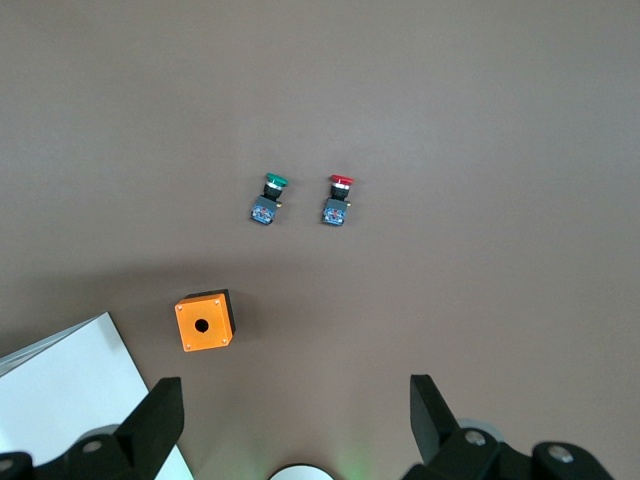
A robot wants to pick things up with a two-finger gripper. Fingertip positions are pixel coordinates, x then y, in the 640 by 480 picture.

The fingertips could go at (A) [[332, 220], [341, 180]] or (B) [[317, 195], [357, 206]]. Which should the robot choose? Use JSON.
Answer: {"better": "B", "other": "too_narrow"}

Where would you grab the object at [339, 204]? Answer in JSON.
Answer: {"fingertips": [[322, 196], [353, 204]]}

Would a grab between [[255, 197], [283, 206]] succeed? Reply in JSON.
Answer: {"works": true}

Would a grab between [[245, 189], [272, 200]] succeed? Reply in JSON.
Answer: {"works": false, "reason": "finger_hits_object"}

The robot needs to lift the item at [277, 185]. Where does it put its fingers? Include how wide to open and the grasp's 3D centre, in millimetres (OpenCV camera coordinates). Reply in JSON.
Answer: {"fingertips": [[255, 191], [286, 206]], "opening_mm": 55, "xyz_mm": [-85, -70, 637]}

